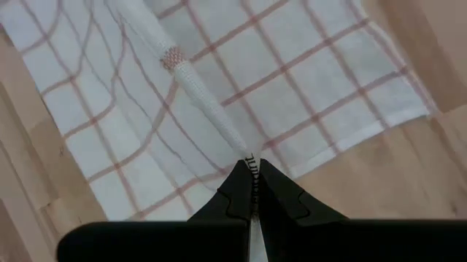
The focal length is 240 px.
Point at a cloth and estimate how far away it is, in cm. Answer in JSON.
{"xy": [289, 82], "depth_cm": 26.5}
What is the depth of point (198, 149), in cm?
28.4
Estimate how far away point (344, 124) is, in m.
0.26
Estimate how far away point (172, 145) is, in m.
0.29
